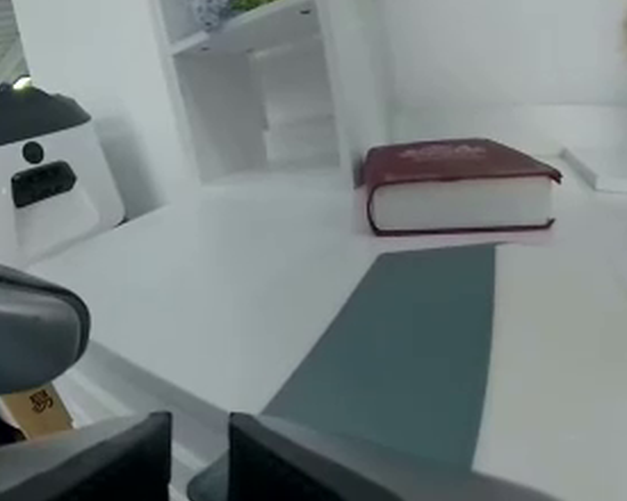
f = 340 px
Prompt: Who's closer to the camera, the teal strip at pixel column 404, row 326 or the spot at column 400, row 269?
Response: The teal strip at pixel column 404, row 326.

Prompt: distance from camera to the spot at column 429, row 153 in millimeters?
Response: ~396 mm.

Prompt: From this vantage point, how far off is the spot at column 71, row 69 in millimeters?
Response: ~945 mm.

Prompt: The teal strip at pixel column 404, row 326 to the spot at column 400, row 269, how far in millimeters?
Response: ~68 mm.

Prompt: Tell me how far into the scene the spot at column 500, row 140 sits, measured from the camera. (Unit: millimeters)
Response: ~571 mm.

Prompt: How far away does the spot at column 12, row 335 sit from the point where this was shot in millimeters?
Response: ~61 mm.

